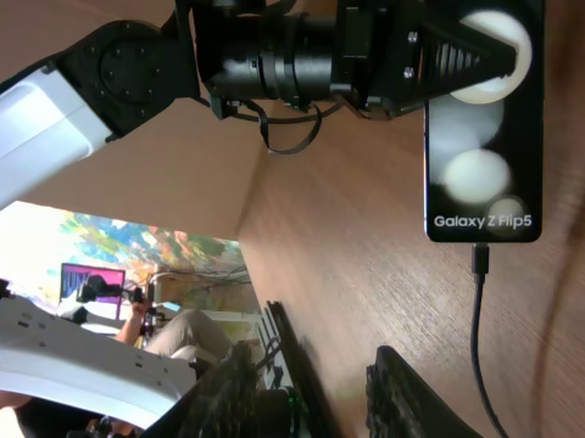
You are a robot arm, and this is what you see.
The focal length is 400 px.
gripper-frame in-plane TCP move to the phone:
right by 10.4 centimeters, up by 2.4 centimeters
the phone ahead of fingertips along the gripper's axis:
18.0 centimeters
